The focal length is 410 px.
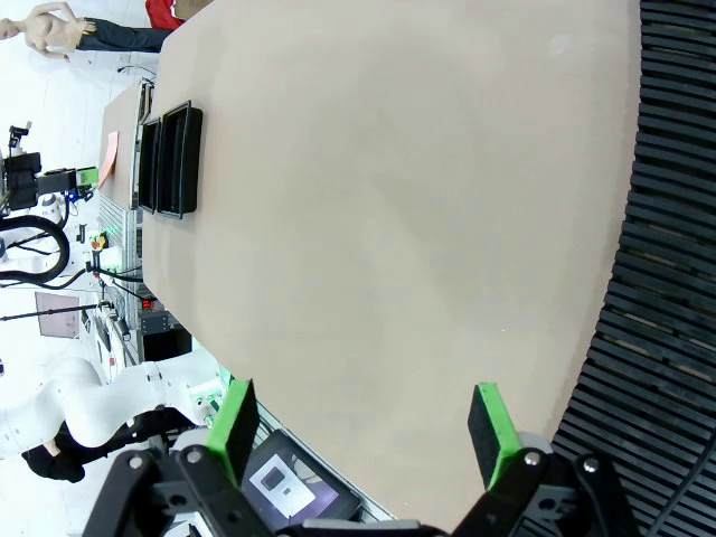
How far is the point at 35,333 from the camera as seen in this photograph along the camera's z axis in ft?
7.483

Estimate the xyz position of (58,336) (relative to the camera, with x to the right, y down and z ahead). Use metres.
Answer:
(-2.252, 0.429, 2.398)

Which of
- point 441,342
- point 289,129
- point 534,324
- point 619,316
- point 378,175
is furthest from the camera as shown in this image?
point 289,129

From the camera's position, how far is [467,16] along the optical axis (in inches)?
9.54

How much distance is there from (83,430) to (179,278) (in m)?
0.392

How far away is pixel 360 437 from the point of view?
0.367 m

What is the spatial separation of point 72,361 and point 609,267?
3.298 ft

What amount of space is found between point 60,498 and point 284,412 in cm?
336.9

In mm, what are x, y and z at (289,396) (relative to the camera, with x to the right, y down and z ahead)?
(-81, 137, 451)

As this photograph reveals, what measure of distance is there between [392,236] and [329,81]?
0.557ft

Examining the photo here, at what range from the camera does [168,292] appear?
74.2 cm

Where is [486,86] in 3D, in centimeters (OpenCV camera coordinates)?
(8.7, -13.2, 24.3)

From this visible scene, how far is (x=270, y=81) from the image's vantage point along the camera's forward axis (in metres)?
0.427

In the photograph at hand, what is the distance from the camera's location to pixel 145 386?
781 mm

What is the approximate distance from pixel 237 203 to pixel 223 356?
0.233 m

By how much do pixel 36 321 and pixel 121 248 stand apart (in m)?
1.440

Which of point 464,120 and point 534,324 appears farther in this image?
point 464,120

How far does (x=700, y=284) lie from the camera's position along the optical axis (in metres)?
0.144

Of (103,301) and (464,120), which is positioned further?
(103,301)

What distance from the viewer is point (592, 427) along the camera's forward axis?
18.8cm

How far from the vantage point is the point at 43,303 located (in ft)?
6.894

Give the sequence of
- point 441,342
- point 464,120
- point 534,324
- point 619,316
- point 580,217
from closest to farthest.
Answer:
point 619,316 → point 580,217 → point 534,324 → point 464,120 → point 441,342

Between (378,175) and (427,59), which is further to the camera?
(378,175)
